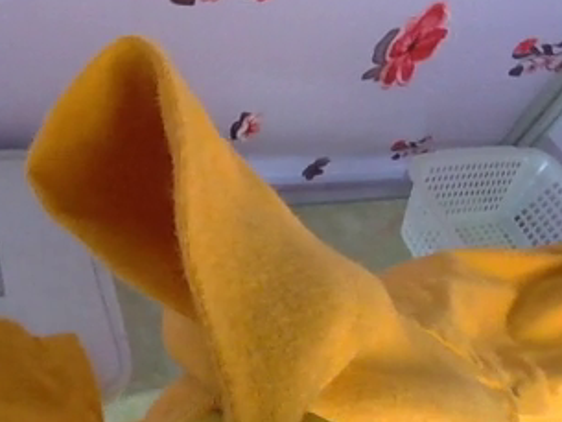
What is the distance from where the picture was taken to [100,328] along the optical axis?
1.882 ft

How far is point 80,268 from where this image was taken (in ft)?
1.974

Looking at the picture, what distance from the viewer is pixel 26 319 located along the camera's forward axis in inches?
21.87

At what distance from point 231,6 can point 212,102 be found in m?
0.118

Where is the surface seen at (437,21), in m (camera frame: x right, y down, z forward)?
(0.168, -0.205, 0.779)

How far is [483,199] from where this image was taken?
0.996 meters

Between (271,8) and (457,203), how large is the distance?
1.401ft

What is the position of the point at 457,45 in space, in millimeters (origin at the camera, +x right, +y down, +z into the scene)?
(200, -189, 824)

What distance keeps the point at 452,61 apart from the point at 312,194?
9.13 inches

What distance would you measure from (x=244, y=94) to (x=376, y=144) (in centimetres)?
23.3

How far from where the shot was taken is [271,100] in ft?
2.535

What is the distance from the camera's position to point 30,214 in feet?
2.016

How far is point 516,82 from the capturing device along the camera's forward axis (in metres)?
0.927

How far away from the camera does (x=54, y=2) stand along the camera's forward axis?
575 mm

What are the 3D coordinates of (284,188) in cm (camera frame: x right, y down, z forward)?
(0.4, -2.8, 89.8)

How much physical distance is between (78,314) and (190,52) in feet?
0.868

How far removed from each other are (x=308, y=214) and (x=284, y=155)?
0.080 m

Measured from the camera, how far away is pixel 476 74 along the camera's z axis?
88.3 cm
